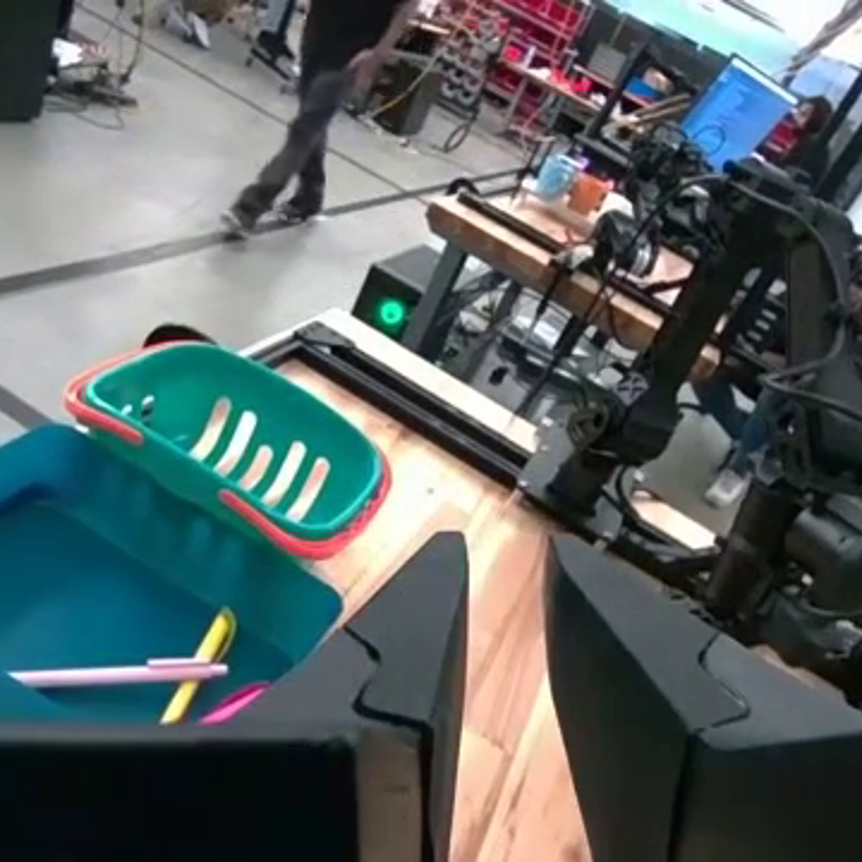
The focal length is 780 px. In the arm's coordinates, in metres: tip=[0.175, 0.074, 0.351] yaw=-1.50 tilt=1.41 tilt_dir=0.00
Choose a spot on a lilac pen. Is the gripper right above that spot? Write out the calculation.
Lilac pen: pixel (70, 678)
Spot straight below the gripper: below the image
Offset right in the image ≈ -0.102 m
Offset up in the image ≈ 0.242 m
Image right, in the arm's axes = (cos(yaw), sin(yaw)) = (cos(-1.50), sin(-1.50)) = (0.071, -0.997)
Image up, in the arm's axes = (-sin(yaw), cos(yaw)) = (0.997, 0.071)
Move = offset right × image right + offset up × image up = -0.102 × (0.071, -0.997) + 0.242 × (0.997, 0.071) = (0.234, 0.119) m
New position = tip + move = (0.175, 0.074) + (0.234, 0.119) = (0.409, 0.193) m
Length of the move = √(0.234² + 0.119²) = 0.263 m
Lined up (within 0.02 m)? 0.263 ≥ 0.02, so no
